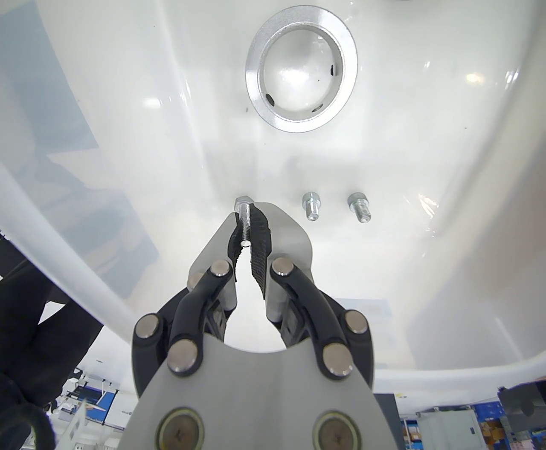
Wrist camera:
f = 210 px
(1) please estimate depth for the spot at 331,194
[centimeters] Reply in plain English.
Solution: The spot at 331,194 lies at roughly 14.3 centimeters from the camera.
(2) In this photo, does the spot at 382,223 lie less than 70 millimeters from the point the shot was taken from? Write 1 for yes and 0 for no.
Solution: 0
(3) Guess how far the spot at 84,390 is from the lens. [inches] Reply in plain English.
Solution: The z-distance from the camera to the spot at 84,390 is 184.3 inches.
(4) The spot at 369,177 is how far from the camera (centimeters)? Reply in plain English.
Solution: Seen from the camera, the spot at 369,177 lies at a depth of 13.2 centimeters.
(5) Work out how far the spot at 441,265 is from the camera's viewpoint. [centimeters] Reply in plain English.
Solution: Seen from the camera, the spot at 441,265 lies at a depth of 17.4 centimeters.
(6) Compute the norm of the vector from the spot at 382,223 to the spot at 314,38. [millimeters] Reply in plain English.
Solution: The vector from the spot at 382,223 to the spot at 314,38 has a length of 127 millimeters.
